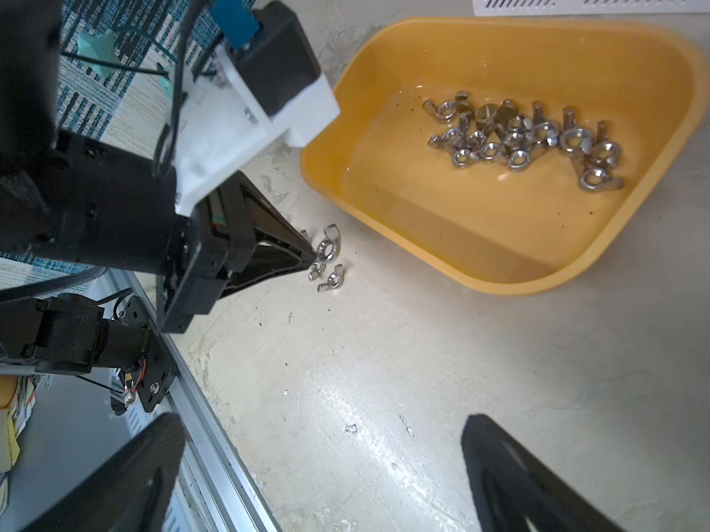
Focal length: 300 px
I'd like the distance from the camera to the spot at pixel (82, 148). [inches]
=> Approximately 4.7 in.
I'm trying to figure out how much farther back the spot at pixel (78, 63) is than the spot at pixel (560, 347). Any idea? [inches]
=> Looks like 10.1 in.
depth from camera for the spot at pixel (328, 505)
[inches]
=> Looks like 10.0 in.
Estimate the true distance between the spot at pixel (560, 347) and the spot at pixel (82, 148). [inches]
=> Looks like 11.4 in.
How much distance lies between the spot at pixel (494, 127) and the spot at pixel (299, 320), point to point? [inches]
=> About 9.7 in apart.
I need to know if the spot at pixel (124, 156) is closer than 8.3 in to the camera. Return a boolean.
=> True
distance camera the spot at pixel (494, 127)
[inches]
=> Estimated at 10.5 in.
What's the camera's distance to the spot at pixel (299, 320)? [inches]
=> 12.6 in or so.
